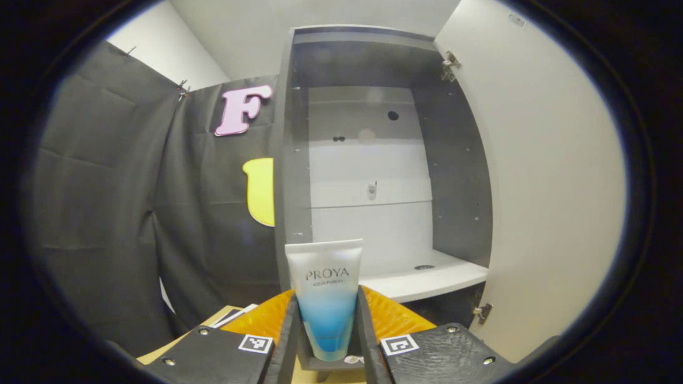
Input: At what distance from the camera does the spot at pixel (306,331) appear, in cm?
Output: About 11.0 centimetres
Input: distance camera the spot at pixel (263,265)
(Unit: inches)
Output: About 29.2 inches
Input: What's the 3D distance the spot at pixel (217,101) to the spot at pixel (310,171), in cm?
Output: About 87.3 centimetres
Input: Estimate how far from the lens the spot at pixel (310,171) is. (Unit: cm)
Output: About 58.6 centimetres
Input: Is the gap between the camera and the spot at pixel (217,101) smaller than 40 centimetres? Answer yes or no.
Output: No
